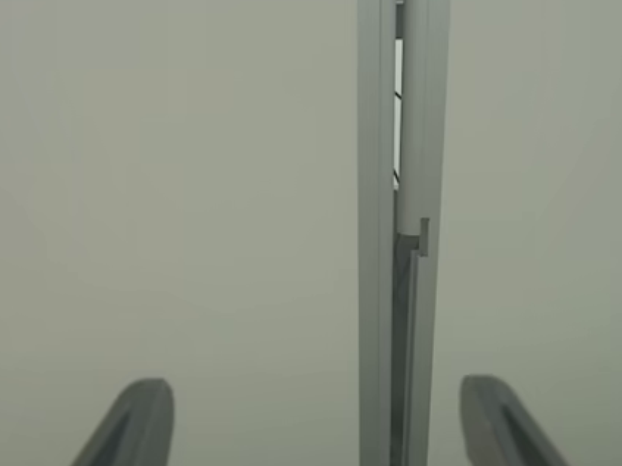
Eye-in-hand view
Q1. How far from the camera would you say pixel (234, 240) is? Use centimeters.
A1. 62.2 cm.

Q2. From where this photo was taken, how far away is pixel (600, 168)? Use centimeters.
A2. It's roughly 65.5 cm from the lens.

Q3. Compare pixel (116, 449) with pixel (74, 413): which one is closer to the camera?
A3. Pixel (116, 449) is nearer.

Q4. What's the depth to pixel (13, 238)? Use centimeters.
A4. It's 59.8 cm away.

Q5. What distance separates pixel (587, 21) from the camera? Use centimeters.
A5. The depth is 63.2 cm.

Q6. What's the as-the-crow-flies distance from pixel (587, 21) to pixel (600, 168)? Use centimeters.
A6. Just about 12.4 cm.

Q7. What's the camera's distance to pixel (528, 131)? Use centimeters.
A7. Depth: 64.3 cm.

